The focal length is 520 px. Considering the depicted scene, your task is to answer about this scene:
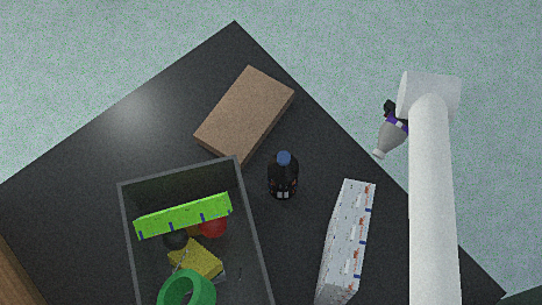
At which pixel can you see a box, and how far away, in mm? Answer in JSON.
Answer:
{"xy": [344, 246], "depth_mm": 879}

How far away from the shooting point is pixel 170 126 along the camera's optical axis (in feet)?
4.330

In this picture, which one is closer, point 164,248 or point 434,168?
point 434,168

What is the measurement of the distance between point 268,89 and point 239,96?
75 millimetres

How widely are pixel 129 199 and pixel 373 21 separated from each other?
1.849m

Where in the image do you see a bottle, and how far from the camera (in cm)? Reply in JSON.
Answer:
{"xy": [283, 175], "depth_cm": 111.3}

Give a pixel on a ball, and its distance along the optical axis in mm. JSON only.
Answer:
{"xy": [176, 239], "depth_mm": 1060}

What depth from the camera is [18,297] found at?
106.7 cm

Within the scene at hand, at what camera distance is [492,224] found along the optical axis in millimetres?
2181

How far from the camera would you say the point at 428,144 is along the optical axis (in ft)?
2.673

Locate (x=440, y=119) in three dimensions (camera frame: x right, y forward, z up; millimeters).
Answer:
(275, 857, 53)

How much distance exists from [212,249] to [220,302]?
12.3 cm

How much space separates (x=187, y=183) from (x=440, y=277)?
25.49 inches

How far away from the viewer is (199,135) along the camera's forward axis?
1.265m

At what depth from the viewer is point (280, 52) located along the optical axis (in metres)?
2.542

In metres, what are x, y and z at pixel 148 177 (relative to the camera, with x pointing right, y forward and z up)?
(-0.259, 1.078, -0.053)

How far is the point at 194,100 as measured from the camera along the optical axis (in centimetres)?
135.0

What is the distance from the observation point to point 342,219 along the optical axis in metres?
0.898
